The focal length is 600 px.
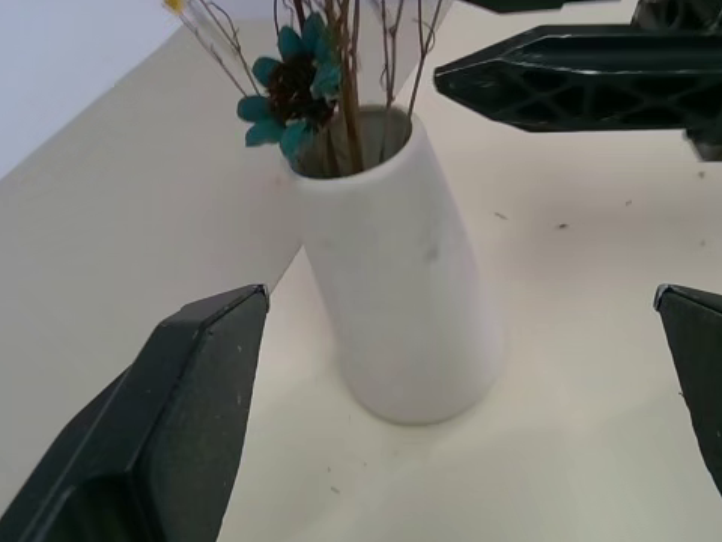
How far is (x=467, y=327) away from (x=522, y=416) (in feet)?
0.191

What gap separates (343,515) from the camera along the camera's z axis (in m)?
0.278

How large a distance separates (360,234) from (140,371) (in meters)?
0.151

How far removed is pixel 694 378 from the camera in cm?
8.9

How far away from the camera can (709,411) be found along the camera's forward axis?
3.34 inches

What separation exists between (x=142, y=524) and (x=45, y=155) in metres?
0.684

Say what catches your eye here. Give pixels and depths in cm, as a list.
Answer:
- taller vase (399, 286): 23.5 cm

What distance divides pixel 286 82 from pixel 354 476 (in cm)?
18.9

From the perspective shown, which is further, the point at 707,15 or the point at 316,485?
the point at 316,485

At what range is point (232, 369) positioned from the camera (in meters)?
0.086

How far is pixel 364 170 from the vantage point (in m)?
0.224

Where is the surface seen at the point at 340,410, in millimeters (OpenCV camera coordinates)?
(-10, 74, 320)

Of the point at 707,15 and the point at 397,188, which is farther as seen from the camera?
the point at 397,188

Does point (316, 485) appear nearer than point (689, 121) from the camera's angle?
No

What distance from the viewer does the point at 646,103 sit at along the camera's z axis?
136 mm

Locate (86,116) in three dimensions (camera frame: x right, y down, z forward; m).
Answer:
(-0.312, -0.176, 0.691)

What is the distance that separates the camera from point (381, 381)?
27.5 cm

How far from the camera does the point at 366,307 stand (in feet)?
0.799
